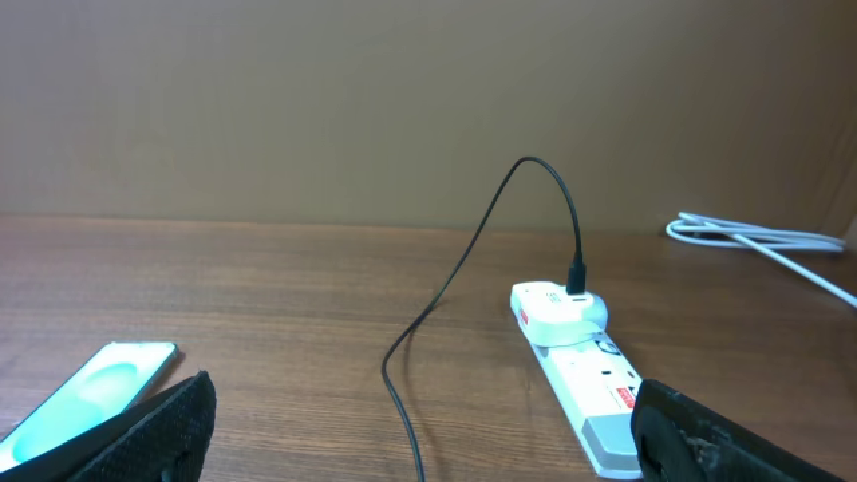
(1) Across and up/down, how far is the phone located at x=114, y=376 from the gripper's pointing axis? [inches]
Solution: 9.9 inches left / 6.8 inches down.
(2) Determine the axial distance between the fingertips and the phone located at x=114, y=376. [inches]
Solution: 7.7 inches.
